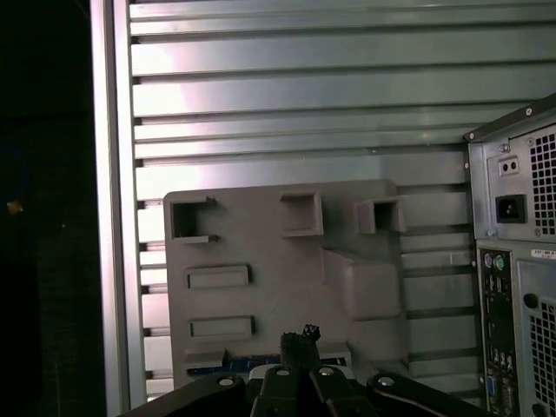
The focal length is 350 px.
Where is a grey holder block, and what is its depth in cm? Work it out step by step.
Pixel: (388, 221)
Endpoints: (355, 217), (403, 214)
Apparent size = √((403 − 355)² + (217 − 214)²) = 48 px
Physical size ≈ 4.4 cm
Distance from the camera = focal length × physical size / apparent size = 350 × 4.4 / 48 = 32.1 cm
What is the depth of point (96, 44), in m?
0.33
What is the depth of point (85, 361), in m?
1.10
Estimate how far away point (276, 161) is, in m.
0.33
